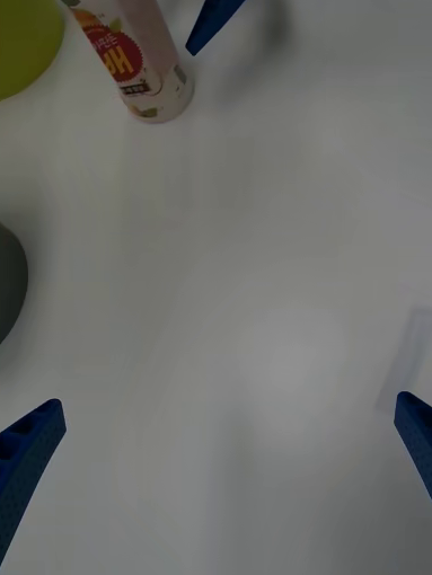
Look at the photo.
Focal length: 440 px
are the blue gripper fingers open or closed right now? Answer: open, spread apart
What is the distance between the camera and the bottle at [123, 34]? Round it. Reply in plain English. Answer: The z-distance from the camera to the bottle at [123, 34] is 32 cm.
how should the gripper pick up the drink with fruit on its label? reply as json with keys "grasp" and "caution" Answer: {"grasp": "close the fingers around the sides of its body", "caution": "squeeze gently so it doesn't get crushed or slip"}
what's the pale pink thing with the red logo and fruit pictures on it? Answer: looks like a drink bottle
